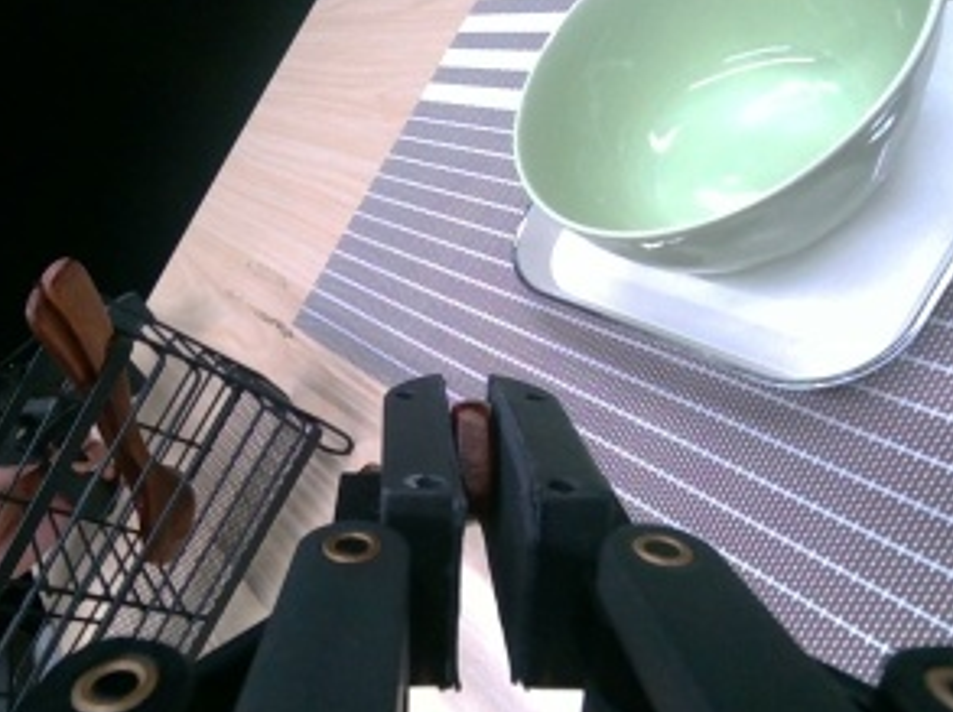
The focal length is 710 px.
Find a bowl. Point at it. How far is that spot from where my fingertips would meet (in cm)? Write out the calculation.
Where the fingertips would meet: at (448, 421), depth ≈ 11.2 cm
Bowl: at (720, 102), depth ≈ 25.9 cm
Ahead = object depth - fingertip depth = 25.9 - 11.2 = 14.7 cm
Right of the fingertips ≈ 11.2 cm
Down from the fingertips ≈ -10.9 cm
Distance = √(ahead² + right² + down²) = √(14.7² + 11.2² + (-10.9)²) = 21.5 cm
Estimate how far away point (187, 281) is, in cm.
53.8
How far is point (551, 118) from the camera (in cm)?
25.4
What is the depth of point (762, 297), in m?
0.236
